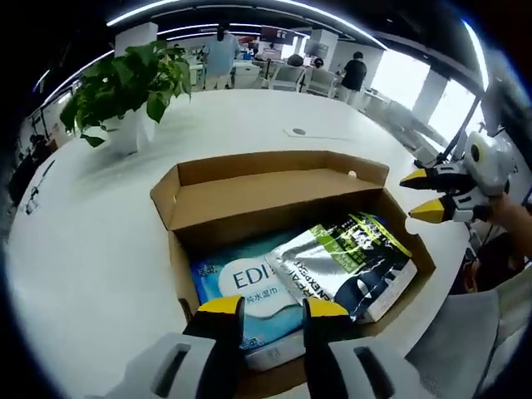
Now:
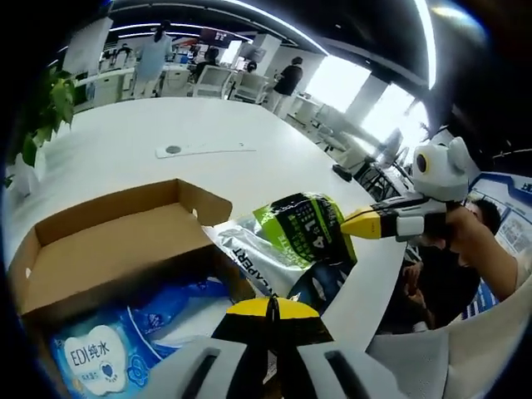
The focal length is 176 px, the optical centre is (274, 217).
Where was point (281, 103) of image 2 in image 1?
[352, 99]
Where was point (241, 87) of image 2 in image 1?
[312, 83]
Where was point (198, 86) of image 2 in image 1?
[273, 81]
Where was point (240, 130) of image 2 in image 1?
[340, 122]
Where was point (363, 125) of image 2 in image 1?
[430, 123]
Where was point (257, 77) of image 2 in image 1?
[326, 73]
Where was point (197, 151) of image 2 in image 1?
[317, 136]
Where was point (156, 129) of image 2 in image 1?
[272, 114]
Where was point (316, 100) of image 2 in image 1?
[383, 96]
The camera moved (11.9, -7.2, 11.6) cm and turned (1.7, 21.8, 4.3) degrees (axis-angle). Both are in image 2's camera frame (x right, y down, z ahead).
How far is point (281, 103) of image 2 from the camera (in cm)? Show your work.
Same point in image 1: (352, 99)
Lens distortion: too large to triangulate
Estimated depth: about 297.9 cm
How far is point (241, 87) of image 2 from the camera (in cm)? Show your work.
Same point in image 1: (312, 83)
Lens distortion: too large to triangulate
Estimated depth: about 241.5 cm
